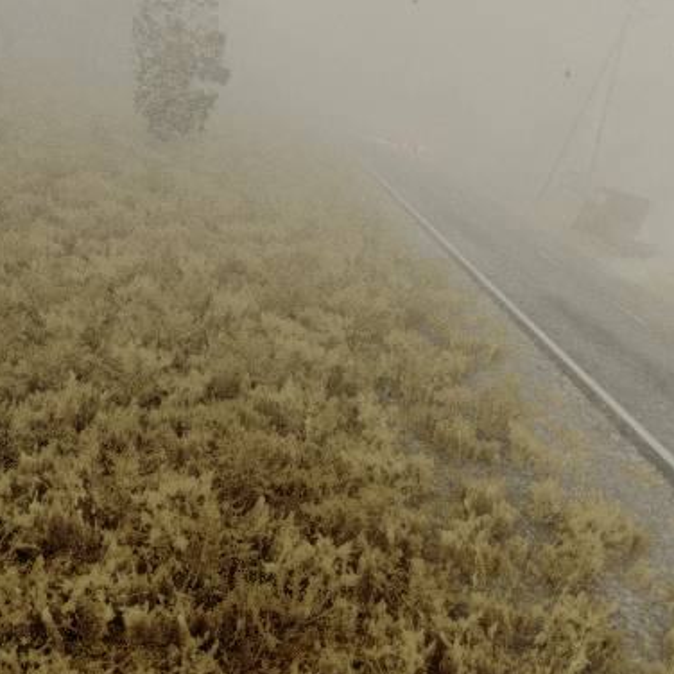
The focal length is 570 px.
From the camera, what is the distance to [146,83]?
21043 millimetres

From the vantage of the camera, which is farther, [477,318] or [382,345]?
[477,318]

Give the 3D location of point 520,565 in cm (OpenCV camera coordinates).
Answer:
(170, 211, 497)

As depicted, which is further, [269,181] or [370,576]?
[269,181]

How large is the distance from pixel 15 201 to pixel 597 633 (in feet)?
37.4

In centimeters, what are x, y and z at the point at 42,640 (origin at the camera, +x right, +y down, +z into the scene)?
(-187, 197, 389)

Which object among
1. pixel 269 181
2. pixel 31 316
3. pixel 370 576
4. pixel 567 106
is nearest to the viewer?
pixel 370 576

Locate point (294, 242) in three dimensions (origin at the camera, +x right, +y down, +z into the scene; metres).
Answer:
(-0.83, -2.02, 12.95)

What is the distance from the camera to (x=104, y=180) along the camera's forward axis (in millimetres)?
14170

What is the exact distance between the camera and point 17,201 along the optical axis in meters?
11.2

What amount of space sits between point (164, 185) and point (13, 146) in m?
3.47

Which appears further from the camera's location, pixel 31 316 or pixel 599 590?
pixel 31 316

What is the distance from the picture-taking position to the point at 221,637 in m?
4.09

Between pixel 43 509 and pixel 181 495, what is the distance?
101 cm

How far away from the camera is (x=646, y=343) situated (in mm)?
11534

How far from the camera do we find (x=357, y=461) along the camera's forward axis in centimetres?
554

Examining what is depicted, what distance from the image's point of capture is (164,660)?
153 inches

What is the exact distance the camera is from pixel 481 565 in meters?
4.62

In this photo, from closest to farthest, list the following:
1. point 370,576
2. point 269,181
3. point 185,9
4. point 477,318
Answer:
point 370,576 < point 477,318 < point 269,181 < point 185,9

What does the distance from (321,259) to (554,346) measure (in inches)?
191

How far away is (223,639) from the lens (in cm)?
409

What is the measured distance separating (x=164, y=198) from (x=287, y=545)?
12.2 m
